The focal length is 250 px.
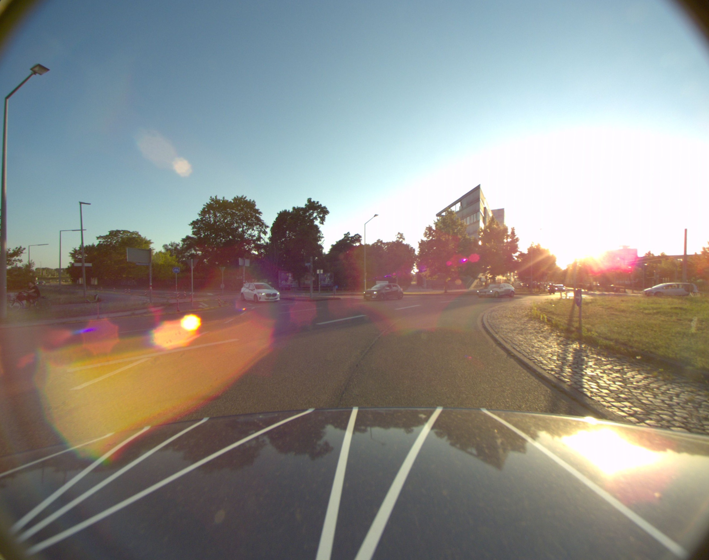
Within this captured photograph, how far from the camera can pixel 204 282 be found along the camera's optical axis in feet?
157

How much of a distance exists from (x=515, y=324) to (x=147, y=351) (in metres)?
11.0

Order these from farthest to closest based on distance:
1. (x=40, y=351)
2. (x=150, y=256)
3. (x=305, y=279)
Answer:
(x=305, y=279)
(x=150, y=256)
(x=40, y=351)

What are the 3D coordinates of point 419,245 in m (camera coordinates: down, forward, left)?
(-6.00, 40.01, -10.24)

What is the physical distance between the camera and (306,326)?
933 centimetres

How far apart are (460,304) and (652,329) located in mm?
10798

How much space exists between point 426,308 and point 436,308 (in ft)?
2.96

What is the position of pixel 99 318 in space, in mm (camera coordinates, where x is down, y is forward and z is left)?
(1751, 12149, 12521)

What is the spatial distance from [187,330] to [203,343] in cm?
275

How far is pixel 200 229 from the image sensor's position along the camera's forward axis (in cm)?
5121

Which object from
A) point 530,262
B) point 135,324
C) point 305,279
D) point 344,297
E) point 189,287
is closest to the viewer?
point 135,324

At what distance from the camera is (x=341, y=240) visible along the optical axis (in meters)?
71.2

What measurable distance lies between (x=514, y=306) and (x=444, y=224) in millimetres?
26040

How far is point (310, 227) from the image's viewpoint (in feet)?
134

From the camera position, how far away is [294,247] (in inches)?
1592

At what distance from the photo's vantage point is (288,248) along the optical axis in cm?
4045

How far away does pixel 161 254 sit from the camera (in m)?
56.2

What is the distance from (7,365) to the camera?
210 inches

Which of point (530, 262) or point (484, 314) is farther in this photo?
point (530, 262)

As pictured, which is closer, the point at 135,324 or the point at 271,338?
the point at 271,338

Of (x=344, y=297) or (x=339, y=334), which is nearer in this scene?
(x=339, y=334)

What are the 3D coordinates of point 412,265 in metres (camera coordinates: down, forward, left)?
(-2.48, 35.32, -8.04)

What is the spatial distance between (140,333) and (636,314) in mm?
18235
